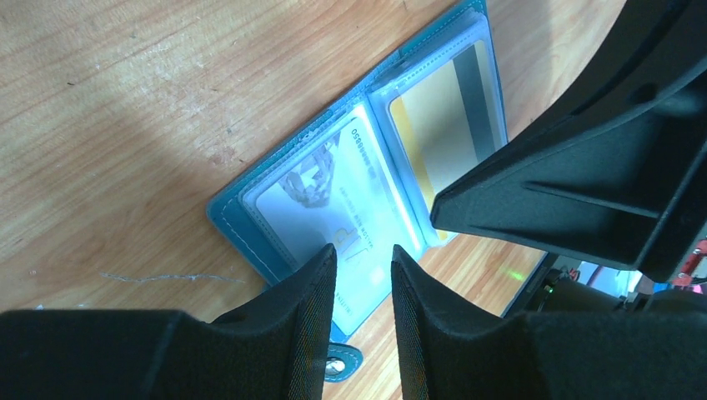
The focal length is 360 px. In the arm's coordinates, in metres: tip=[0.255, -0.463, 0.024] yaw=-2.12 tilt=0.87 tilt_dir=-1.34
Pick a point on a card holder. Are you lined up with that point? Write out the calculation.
Card holder: at (342, 187)
Where the gripper would land if lowered straight down: (344, 241)
Error right in the image ≈ -0.002 m
Error up in the image ≈ 0.025 m
Image right, in the arm's axes = (cos(yaw), sin(yaw)) = (cos(-2.12), sin(-2.12)) = (-0.522, -0.853)
Image up, in the arm's axes = (-sin(yaw), cos(yaw)) = (0.853, -0.522)
Move = error right · image right + error up · image up = -0.002 · (-0.522, -0.853) + 0.025 · (0.853, -0.522) = (0.022, -0.011) m
Target = tip + move = (0.255, -0.463) + (0.022, -0.011) = (0.277, -0.474) m
Distance to move = √(0.022² + (-0.011)²) = 0.025 m
Lined up (within 0.02 m)? 0.025 ≥ 0.02, so no
